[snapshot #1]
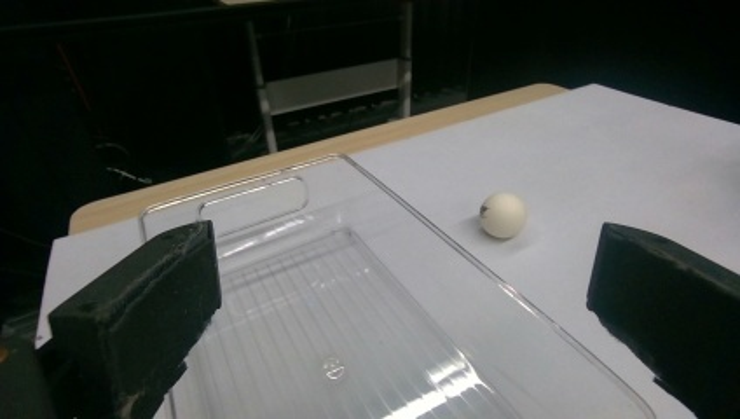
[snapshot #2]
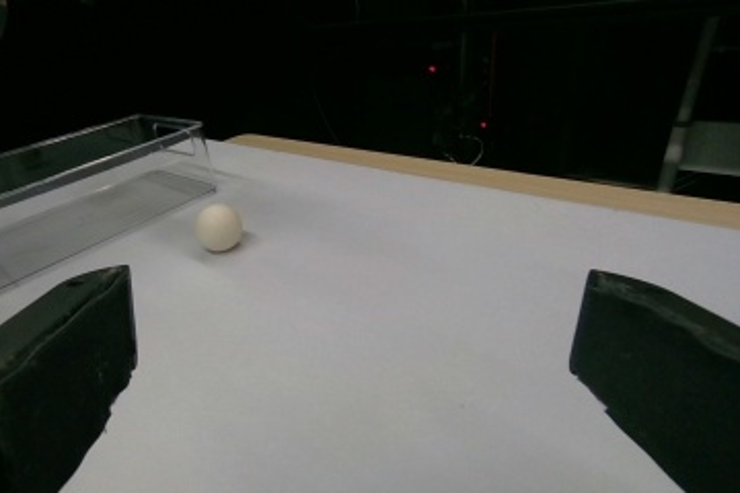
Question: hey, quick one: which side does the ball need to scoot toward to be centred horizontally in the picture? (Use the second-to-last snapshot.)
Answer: left

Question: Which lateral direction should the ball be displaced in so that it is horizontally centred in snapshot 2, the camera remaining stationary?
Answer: right

